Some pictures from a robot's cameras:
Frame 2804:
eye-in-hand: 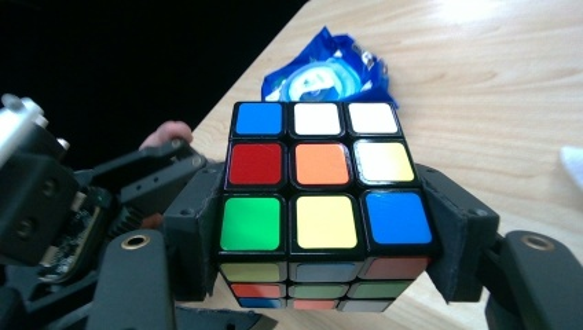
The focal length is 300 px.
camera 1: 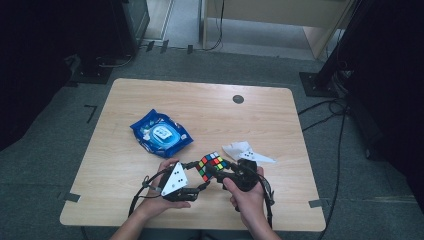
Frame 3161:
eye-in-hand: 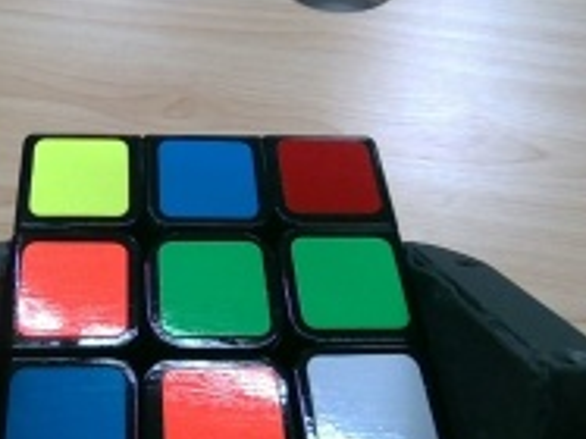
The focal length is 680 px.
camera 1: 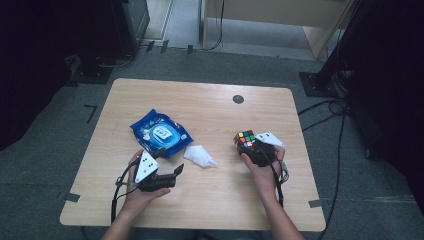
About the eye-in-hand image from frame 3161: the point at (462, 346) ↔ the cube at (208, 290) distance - 3.1 cm
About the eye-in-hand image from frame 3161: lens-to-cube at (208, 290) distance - 8.9 cm
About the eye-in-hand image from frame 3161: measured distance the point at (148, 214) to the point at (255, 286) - 1.8 cm
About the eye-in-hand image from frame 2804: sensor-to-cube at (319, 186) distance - 8.4 cm
